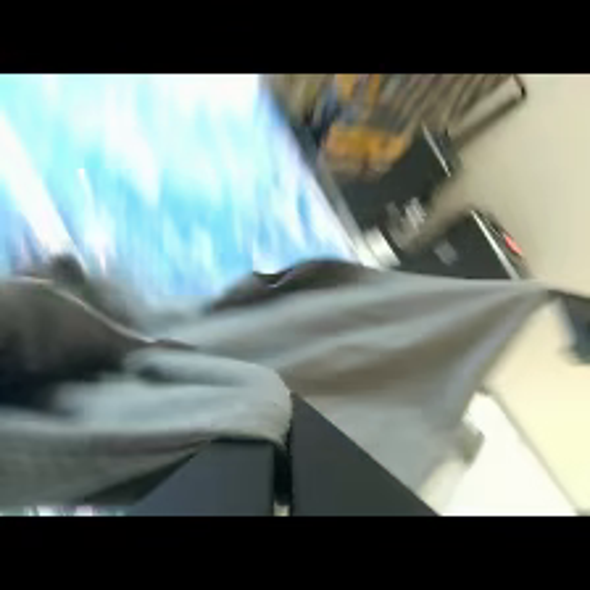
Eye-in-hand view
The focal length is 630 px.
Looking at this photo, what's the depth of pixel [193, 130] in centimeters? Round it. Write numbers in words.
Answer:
Ninety-eight centimetres
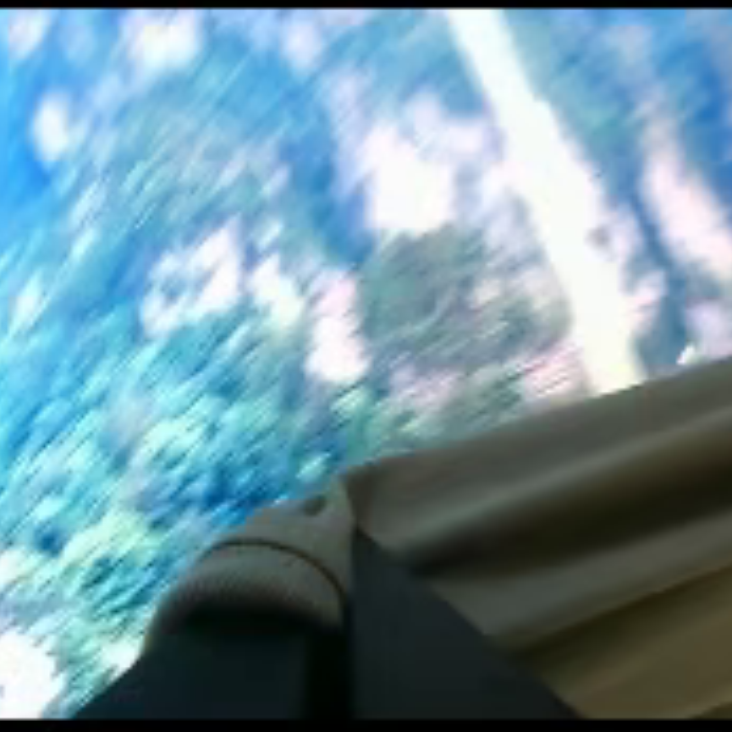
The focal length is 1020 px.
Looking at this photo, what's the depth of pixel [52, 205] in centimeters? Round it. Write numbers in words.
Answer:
Fifty-two centimetres
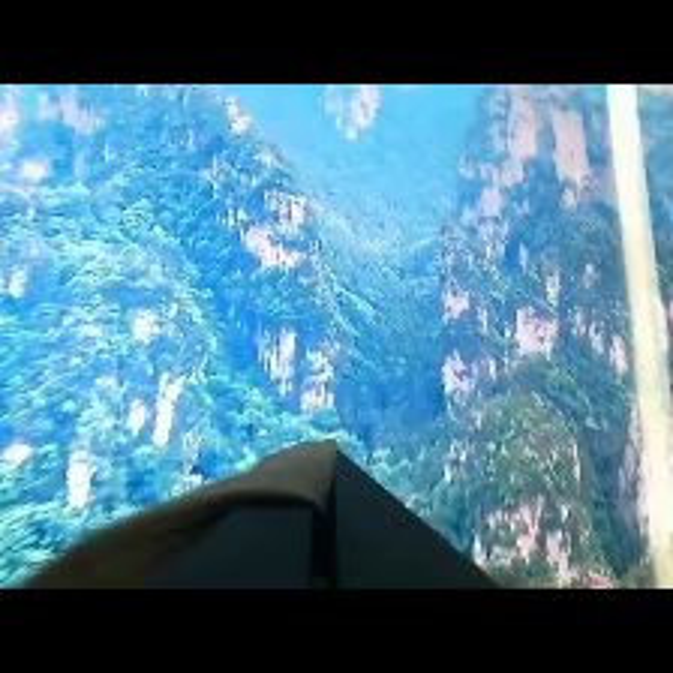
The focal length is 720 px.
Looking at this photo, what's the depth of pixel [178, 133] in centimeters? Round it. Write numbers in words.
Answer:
Sixty centimetres
